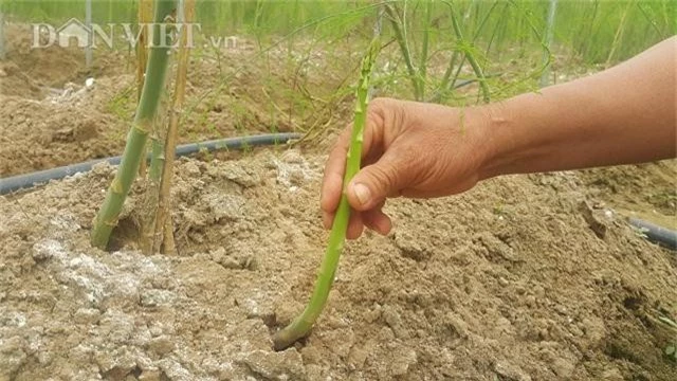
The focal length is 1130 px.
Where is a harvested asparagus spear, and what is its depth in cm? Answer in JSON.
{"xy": [339, 219], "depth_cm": 80.3}
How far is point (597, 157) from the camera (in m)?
0.925
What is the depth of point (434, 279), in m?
0.993
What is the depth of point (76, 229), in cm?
94.7
